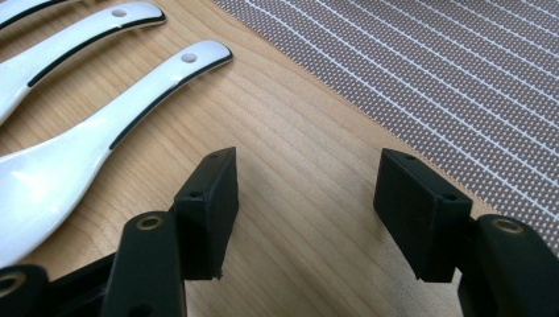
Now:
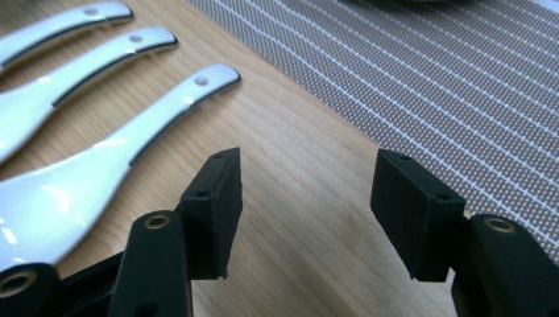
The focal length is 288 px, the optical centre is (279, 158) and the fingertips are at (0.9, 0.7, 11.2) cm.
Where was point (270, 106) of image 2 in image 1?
[265, 85]
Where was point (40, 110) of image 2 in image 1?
[15, 91]
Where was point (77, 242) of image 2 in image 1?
[52, 230]
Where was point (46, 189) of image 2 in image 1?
[19, 177]
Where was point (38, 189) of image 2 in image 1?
[10, 175]
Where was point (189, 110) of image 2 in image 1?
[176, 90]
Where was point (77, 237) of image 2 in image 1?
[52, 226]
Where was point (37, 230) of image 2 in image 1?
[9, 220]
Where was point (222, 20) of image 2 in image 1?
out of view
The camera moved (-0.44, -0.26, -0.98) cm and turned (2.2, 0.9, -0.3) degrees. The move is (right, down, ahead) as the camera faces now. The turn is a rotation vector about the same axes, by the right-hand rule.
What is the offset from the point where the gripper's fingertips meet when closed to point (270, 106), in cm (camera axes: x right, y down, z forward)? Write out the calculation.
Same point in image 1: (265, 85)
Lens distortion: small
Corrected for the turn = (265, 85) rotated by (-2.2, -0.9, 0.3) degrees = (261, 97)
Parallax in x = 261 − 270 = -9 px, too small to triangulate
Depth ≈ 14.1 cm
Right of the camera = (x − centre x) × depth ÷ focal length = (270 − 279) × 14.1 ÷ 288 = -0.4 cm
Down from the camera = (y − centre y) × depth ÷ focal length = (106 − 158) × 14.1 ÷ 288 = -2.5 cm
From the fingertips = (right, down, depth) − fingertips = (-0.4, -2.5, 14.1) − (0.9, 0.7, 11.2) = (-1.3, -3.2, 2.9) cm
Would closing now pinch that exact spot? no
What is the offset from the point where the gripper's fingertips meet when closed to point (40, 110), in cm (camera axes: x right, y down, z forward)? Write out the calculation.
Same point in image 1: (15, 91)
Lens distortion: small
Corrected for the turn = (15, 91) rotated by (-2.2, -0.9, 0.3) degrees = (9, 100)
Parallax in x = 9 − 40 = -31 px
Pixels from centre = 9 − 279 = -270 px
Depth = (focal length × move right − pixels from centre × move ahead) ÷ parallax = (288 × (-0.44) − (-270) × (-0.98)) ÷ (-31) = (-126.72 − 264.6) ÷ (-31) = -391.32 ÷ (-31) = 12.6 cm
Right of the camera = (x − centre x) × depth ÷ focal length = (40 − 279) × 12.6 ÷ 288 = -10.5 cm
Down from the camera = (y − centre y) × depth ÷ focal length = (110 − 158) × 12.6 ÷ 288 = -2.1 cm
From the fingertips = (right, down, depth) − fingertips = (-10.5, -2.1, 12.6) − (0.9, 0.7, 11.2) = (-11.4, -2.8, 1.4) cm
Would closing now pinch that exact spot? no
